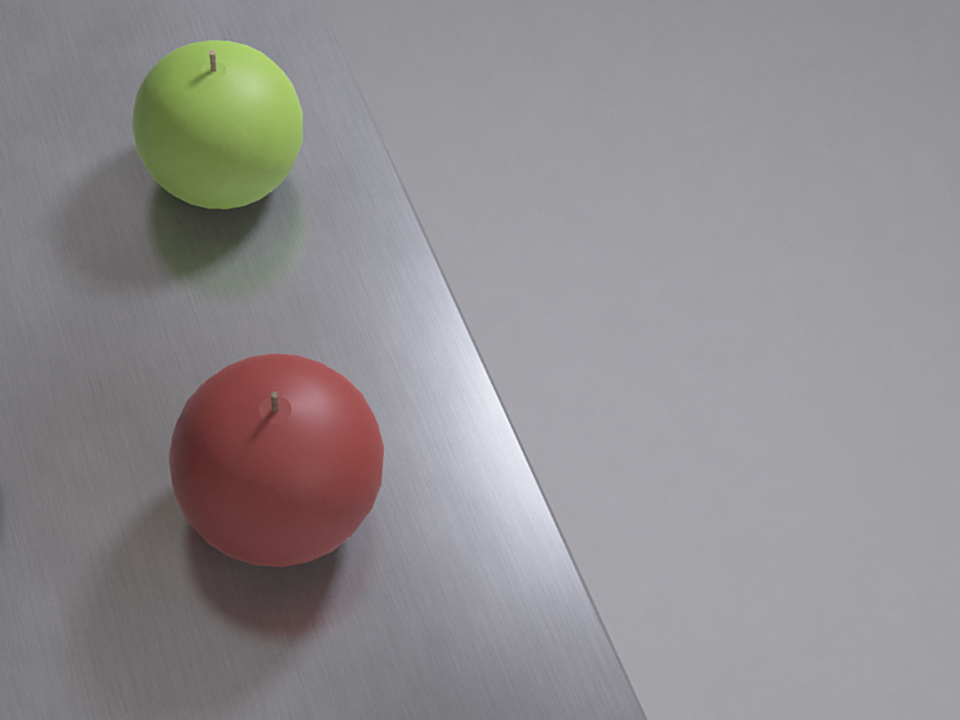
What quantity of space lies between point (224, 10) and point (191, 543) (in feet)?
0.948

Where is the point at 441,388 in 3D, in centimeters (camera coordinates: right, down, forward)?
(-1.6, 1.2, 58.9)

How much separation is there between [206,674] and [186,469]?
0.078 meters

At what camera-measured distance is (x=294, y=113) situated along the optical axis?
23.59 inches

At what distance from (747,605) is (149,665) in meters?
1.005

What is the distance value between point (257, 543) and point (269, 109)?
0.192m

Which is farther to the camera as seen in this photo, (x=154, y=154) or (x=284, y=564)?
(x=154, y=154)

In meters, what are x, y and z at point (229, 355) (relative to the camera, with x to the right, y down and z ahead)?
(-0.105, -0.002, 0.587)

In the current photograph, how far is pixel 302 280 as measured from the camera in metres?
0.612

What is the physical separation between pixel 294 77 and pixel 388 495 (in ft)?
0.750

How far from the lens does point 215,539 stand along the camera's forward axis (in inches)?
19.76

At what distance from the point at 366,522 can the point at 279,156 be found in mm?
161

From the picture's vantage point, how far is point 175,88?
57.9cm

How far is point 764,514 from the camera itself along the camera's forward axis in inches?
58.50

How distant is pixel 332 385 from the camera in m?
0.507

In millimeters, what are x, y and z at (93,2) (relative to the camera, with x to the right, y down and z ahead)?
(-190, -176, 689)

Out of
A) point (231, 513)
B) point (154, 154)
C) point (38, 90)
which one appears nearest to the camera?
point (231, 513)

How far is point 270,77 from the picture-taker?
59.1cm

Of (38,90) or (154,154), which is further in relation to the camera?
(38,90)

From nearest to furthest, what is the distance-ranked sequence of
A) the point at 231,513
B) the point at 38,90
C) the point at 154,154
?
the point at 231,513 → the point at 154,154 → the point at 38,90

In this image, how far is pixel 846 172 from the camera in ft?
5.774

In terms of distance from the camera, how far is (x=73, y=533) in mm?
538

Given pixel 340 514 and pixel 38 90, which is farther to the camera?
pixel 38 90
